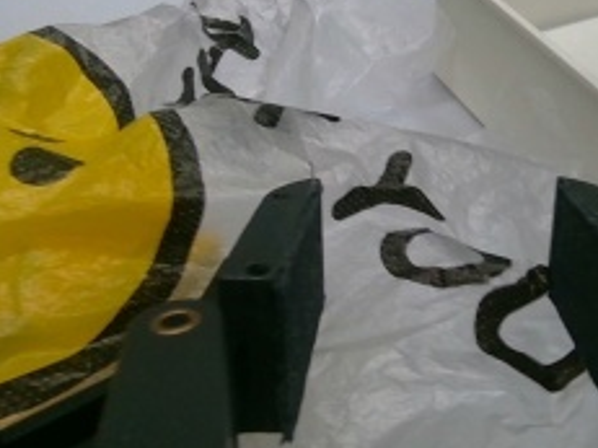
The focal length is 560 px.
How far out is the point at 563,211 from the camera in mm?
100

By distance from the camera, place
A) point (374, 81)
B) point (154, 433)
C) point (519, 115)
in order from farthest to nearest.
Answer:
point (374, 81) → point (519, 115) → point (154, 433)

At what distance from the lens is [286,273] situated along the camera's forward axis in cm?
7.5

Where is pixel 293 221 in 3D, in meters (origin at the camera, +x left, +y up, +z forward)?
(0.000, 0.000, 0.089)

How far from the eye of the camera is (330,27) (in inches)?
12.21

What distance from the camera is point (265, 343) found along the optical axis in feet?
0.249

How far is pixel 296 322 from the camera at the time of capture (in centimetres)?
8.1

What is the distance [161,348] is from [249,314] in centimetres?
1.2

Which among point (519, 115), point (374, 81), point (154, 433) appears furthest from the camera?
point (374, 81)

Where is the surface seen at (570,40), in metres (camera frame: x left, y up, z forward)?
(-0.195, 0.132, 0.374)

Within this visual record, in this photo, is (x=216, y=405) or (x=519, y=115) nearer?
(x=216, y=405)

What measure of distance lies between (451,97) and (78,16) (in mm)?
248

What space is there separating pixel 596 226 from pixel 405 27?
10.22 inches

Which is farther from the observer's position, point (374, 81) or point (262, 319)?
point (374, 81)

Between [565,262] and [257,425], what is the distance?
0.198ft

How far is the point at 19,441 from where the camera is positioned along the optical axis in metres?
0.068

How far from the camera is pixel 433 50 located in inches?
12.53

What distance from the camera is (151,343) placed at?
6.9cm

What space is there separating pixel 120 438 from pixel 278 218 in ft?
0.138

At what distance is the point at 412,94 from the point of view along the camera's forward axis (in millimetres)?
331

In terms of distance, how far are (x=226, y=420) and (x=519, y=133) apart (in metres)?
0.264

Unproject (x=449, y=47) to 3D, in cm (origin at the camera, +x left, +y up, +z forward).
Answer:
(-8.6, 10.1, 31.0)
